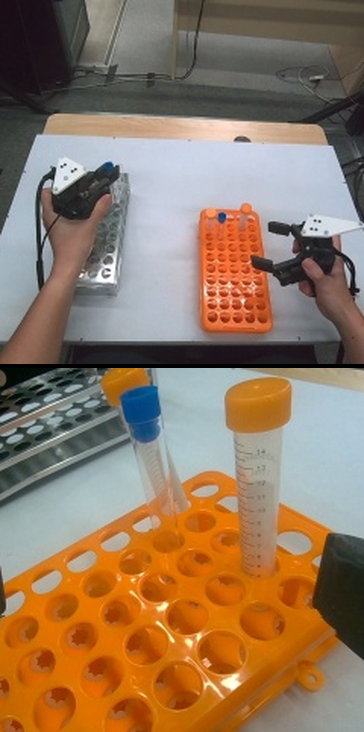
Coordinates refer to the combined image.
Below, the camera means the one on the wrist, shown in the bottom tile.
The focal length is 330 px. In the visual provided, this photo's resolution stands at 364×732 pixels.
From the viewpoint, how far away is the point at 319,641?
0.15 m

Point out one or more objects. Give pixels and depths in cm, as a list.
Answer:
- orange-capped tube (258, 482): 12.8 cm
- orange rack (132, 647): 14.5 cm

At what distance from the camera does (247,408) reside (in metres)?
0.11

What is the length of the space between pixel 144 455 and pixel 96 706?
0.11 m

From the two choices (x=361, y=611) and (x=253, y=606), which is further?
(x=253, y=606)

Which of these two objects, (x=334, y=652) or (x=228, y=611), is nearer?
(x=228, y=611)

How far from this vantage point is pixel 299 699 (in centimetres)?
16.8

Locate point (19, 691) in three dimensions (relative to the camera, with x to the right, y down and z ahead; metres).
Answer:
(-0.069, 0.060, 0.130)

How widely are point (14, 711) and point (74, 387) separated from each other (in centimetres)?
29.8

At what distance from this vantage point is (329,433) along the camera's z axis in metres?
0.33

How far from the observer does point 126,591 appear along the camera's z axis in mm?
162

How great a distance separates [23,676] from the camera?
137mm

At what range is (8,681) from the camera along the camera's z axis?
0.13 m

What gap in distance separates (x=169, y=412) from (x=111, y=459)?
11.1cm

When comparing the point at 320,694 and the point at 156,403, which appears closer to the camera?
the point at 156,403

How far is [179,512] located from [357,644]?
0.13m

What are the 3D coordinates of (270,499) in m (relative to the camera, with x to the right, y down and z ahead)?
(0.033, -0.020, 0.134)

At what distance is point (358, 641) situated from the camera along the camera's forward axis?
81 millimetres
